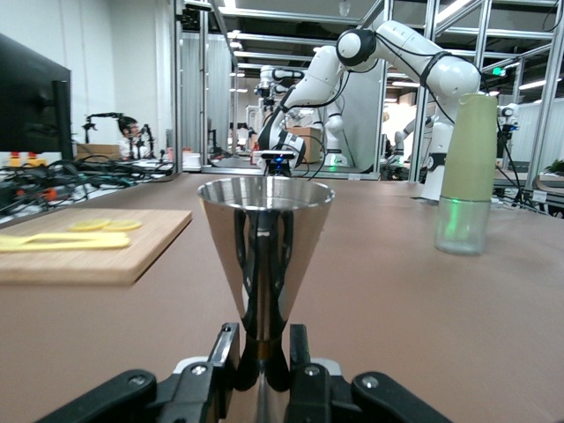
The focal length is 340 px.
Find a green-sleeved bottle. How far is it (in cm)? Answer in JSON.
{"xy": [464, 202], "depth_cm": 50.4}
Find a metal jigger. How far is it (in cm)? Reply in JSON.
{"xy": [265, 220], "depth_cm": 9.6}
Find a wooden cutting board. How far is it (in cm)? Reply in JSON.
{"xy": [122, 266], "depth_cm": 36.4}
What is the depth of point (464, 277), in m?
0.426
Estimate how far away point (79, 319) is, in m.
0.286
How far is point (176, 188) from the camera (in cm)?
114.4
